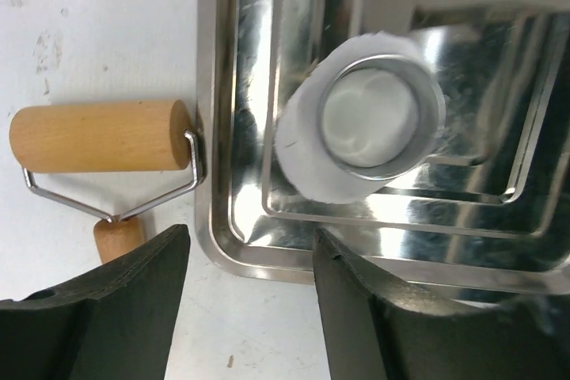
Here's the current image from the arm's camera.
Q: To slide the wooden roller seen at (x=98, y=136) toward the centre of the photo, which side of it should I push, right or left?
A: Left
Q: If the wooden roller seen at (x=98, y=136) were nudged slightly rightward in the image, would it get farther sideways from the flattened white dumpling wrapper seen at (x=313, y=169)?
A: No
